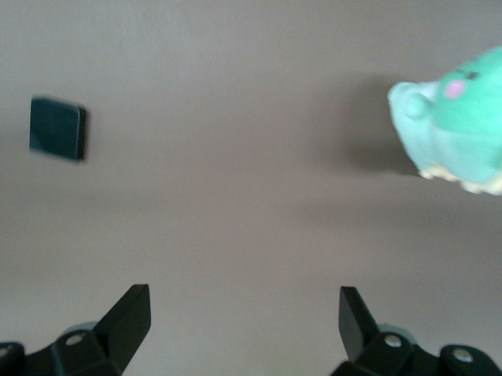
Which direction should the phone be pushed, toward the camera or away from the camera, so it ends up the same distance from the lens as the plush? toward the camera
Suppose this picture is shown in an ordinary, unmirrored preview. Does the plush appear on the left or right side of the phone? right
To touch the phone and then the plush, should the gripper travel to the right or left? right
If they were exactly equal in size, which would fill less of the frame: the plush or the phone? the phone
